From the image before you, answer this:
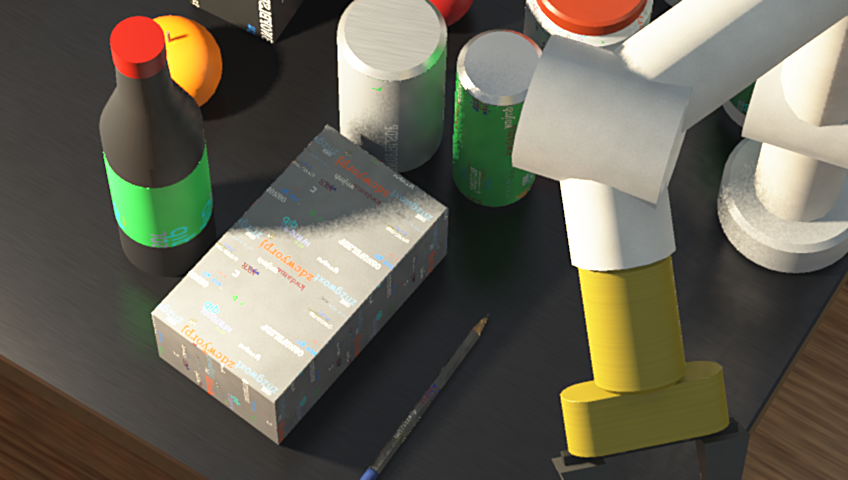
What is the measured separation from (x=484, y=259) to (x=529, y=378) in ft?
0.282

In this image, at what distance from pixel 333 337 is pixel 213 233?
0.131 metres

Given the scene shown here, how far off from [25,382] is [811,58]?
0.530 metres

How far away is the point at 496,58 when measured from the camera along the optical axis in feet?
5.083

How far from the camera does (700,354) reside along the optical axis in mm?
1610

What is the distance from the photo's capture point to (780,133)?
1516 millimetres

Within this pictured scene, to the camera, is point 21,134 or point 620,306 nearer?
point 620,306

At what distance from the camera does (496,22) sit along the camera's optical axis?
67.68 inches

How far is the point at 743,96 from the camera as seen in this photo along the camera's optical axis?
165.6cm

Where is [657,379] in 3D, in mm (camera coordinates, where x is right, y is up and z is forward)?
(119, -71, 1333)

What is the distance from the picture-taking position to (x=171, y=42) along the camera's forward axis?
1.640 meters

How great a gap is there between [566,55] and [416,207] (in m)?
0.303

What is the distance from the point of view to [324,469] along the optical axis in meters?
1.571

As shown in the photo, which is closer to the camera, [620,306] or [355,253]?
[620,306]

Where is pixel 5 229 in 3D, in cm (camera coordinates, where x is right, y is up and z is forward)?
(-26.3, 0.7, 164.3)

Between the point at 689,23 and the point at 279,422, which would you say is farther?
the point at 279,422

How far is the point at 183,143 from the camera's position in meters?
1.505
